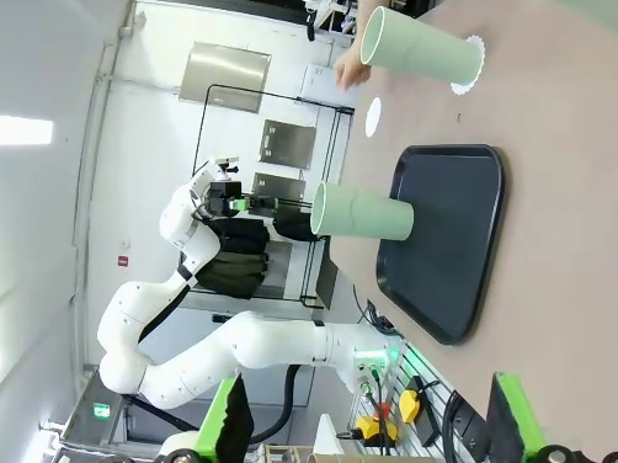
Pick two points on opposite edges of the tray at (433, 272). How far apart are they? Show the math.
Real size ≈ 26.4 cm
Edges: (420, 324), (457, 146)
Apparent size = √((457 - 420)² + (324 - 146)²) = 182 px
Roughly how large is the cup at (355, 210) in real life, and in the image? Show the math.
Real size ≈ 17.0 cm
Edges: (312, 208), (413, 214)
Apparent size = √((413 - 312)² + (214 - 208)²) = 101 px
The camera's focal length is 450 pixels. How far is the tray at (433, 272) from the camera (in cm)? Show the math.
Distance = focal length · real size / apparent size = 450 · 26.4 / 182 = 65.3 cm
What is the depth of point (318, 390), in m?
4.263
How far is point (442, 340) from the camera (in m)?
0.574
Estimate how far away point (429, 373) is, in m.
0.920
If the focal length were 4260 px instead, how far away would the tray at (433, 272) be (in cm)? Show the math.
Distance = focal length · real size / apparent size = 4260 · 26.4 / 182 = 617.9 cm
